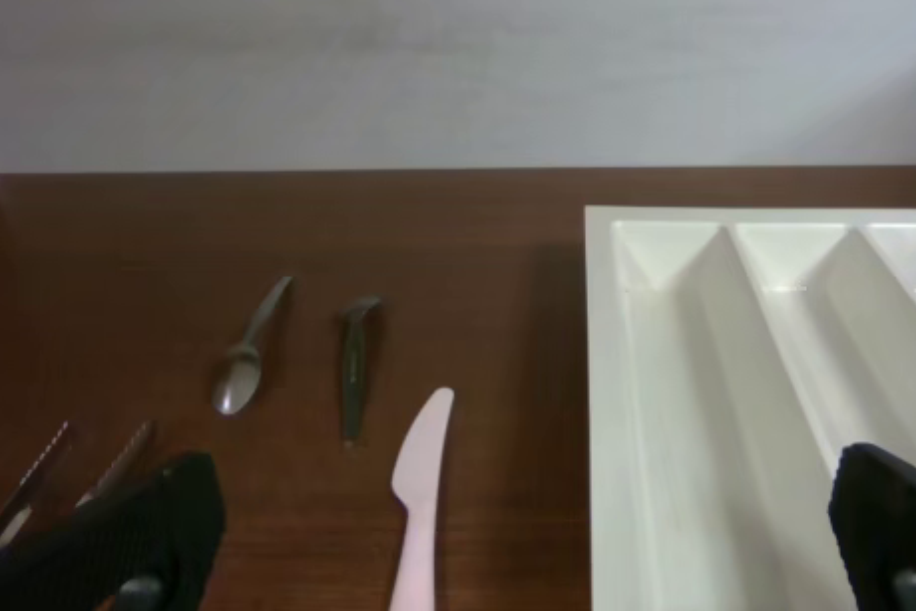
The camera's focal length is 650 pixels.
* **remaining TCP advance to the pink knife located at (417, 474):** 15.7 centimetres
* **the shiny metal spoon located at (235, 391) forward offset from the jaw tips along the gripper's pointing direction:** 21.1 centimetres
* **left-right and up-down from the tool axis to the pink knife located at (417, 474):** left by 5.4 centimetres and down by 15.6 centimetres
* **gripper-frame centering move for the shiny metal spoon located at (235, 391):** left by 16.1 centimetres and down by 14.9 centimetres
